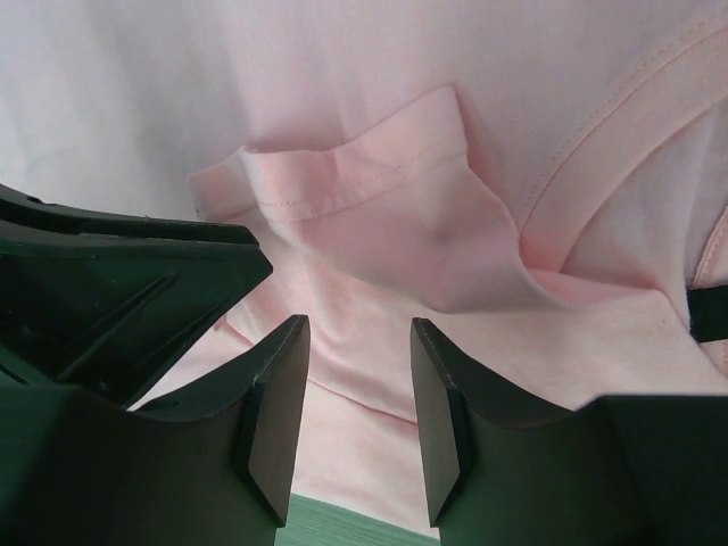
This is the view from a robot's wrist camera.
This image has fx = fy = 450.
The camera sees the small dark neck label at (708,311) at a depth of 12.1 cm.
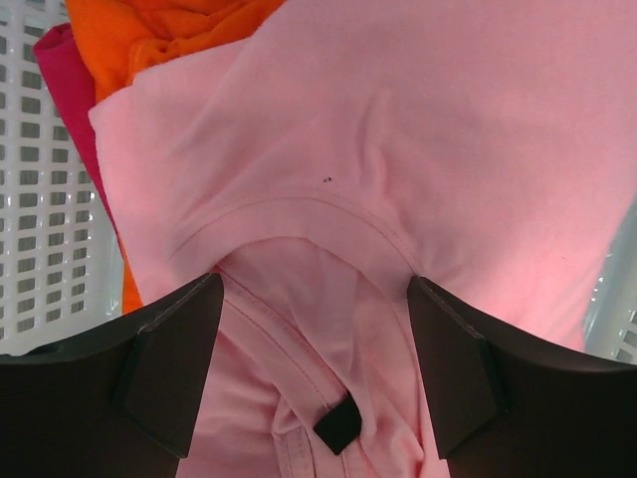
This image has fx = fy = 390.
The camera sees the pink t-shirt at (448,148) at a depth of 13.2 cm.
